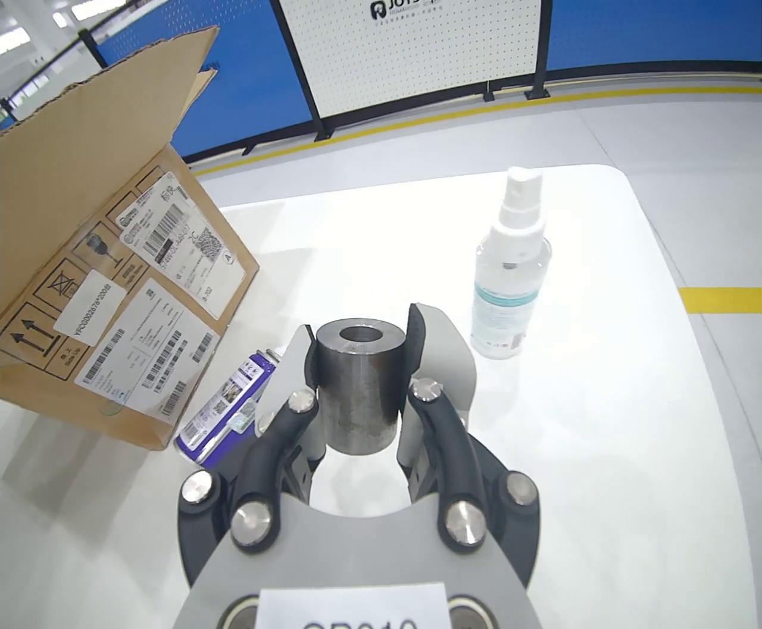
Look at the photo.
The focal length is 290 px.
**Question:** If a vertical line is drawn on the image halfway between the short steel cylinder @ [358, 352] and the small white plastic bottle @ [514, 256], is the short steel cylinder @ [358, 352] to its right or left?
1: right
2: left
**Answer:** 2

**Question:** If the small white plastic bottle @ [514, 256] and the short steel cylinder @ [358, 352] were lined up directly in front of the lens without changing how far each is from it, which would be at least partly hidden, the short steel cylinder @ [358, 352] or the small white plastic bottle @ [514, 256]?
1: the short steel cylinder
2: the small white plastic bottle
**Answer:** 2

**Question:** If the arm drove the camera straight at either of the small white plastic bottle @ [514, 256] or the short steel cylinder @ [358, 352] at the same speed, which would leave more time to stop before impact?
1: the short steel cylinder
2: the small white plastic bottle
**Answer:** 2

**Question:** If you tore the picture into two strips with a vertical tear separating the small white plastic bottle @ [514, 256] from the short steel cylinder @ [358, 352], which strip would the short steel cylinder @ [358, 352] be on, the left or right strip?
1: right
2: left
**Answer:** 2

